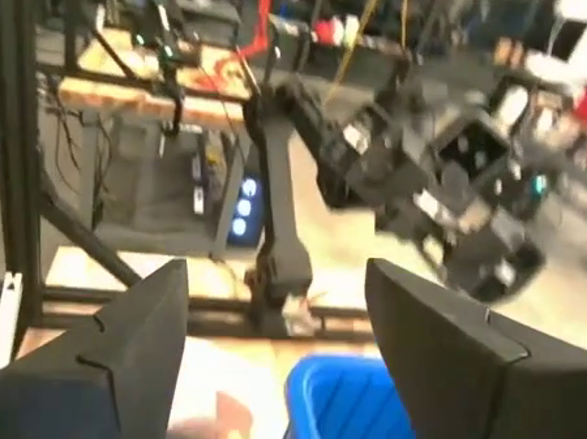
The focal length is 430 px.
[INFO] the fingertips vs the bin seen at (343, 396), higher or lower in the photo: higher
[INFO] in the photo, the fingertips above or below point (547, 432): above
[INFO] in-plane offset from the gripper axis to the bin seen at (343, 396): 9.1 cm right, 29.3 cm down
